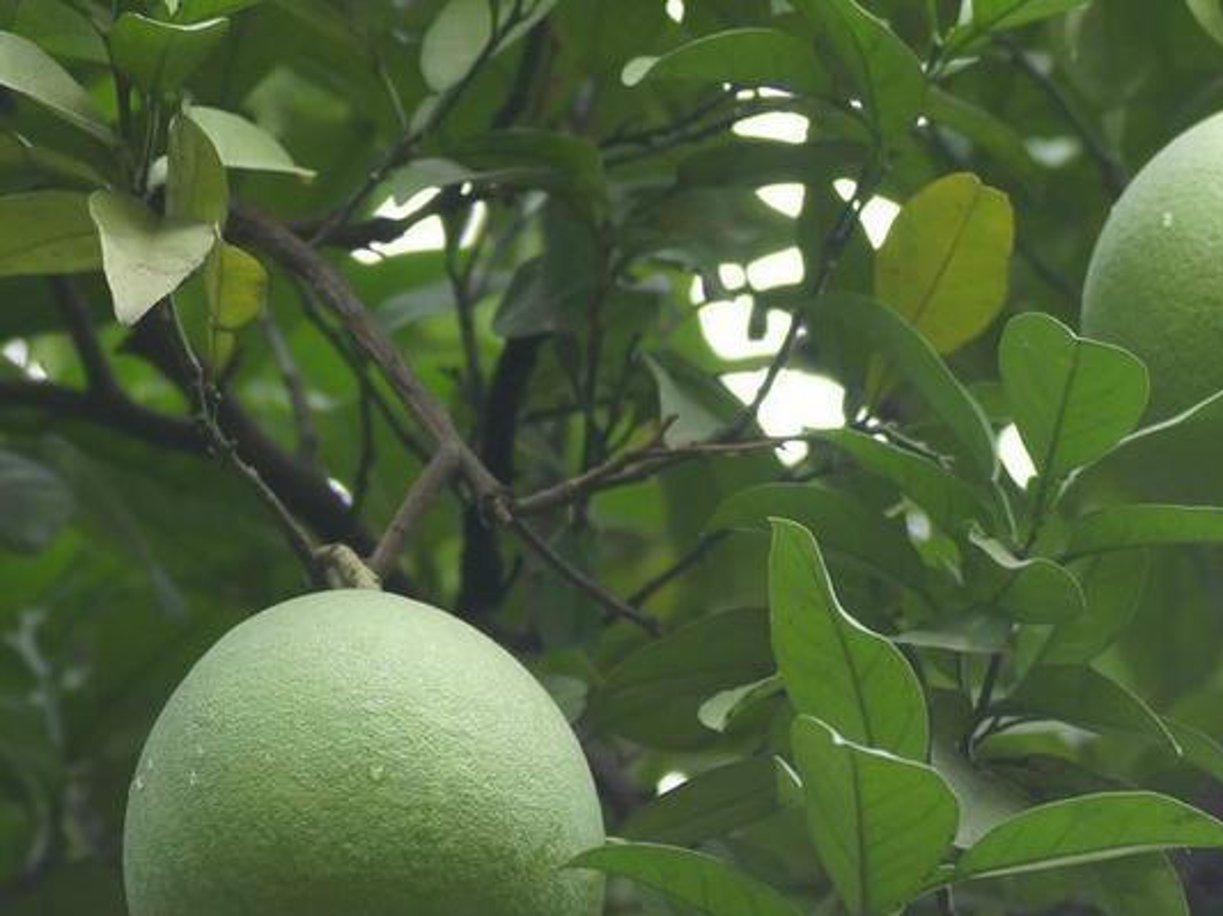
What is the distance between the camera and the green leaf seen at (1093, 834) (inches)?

41.9

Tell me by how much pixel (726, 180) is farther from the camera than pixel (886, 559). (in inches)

8.8

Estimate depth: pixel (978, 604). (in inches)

47.0

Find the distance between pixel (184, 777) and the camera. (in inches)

42.2

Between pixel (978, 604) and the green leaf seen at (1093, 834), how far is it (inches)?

5.7

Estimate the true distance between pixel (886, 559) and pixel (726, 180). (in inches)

10.7

